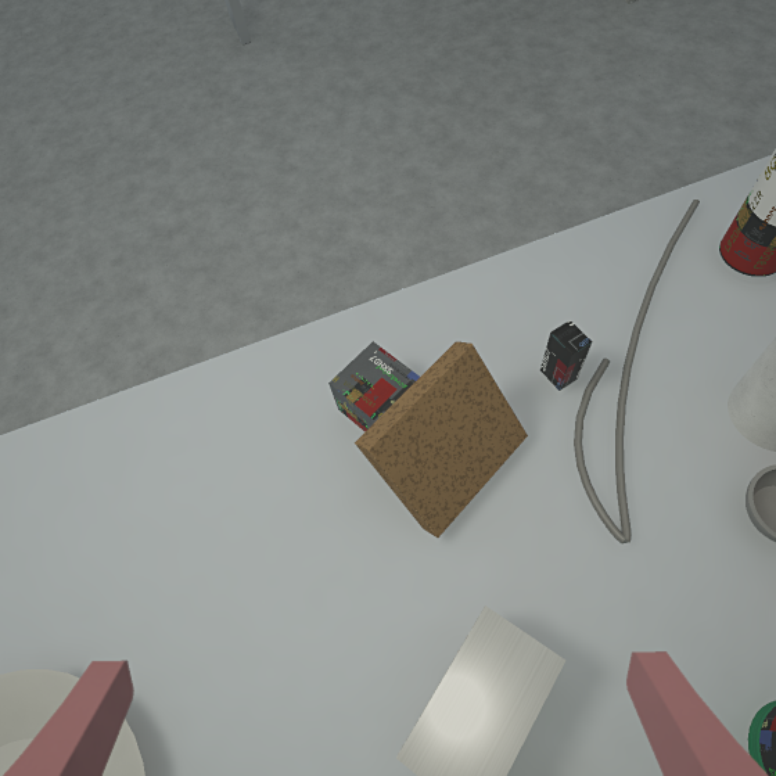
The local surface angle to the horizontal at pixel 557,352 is 90 deg.
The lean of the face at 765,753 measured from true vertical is 0 deg.
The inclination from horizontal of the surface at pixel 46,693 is 22 deg.
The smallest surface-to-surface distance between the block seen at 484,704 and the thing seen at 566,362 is 0.183 m.
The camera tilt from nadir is 29 deg.
